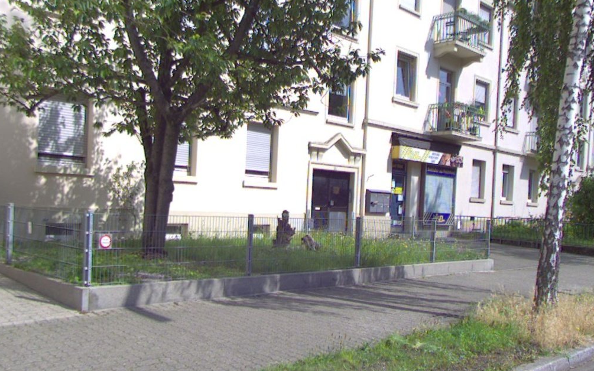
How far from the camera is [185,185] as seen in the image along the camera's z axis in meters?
14.7

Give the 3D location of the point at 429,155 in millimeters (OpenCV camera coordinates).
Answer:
(4827, -1062, 21786)

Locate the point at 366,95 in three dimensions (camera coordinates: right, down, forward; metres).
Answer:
(2.32, -2.87, 19.94)

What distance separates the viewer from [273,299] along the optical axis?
7.97 m

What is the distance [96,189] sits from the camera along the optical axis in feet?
42.7

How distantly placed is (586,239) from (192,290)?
18.5 m

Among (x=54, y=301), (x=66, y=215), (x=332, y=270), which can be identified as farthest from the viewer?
(x=66, y=215)

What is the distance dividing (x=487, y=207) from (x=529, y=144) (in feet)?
15.8

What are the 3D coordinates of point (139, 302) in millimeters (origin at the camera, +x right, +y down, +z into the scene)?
(-1923, 1383, 7049)

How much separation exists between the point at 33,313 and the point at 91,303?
2.08ft

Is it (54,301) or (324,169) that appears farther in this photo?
(324,169)

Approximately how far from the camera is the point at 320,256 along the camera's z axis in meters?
10.7

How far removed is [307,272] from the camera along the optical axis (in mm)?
9201

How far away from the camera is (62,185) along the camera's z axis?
12.5 metres

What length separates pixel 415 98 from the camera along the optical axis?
72.0ft

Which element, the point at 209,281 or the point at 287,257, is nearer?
the point at 209,281

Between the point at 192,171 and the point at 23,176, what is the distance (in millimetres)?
4358

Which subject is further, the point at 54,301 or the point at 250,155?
the point at 250,155

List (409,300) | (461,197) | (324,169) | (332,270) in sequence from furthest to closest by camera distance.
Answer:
(461,197), (324,169), (332,270), (409,300)

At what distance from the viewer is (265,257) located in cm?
997

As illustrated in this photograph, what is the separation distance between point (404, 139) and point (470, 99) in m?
5.20

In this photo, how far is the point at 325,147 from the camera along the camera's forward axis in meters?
18.5

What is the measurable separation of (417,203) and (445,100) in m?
3.79
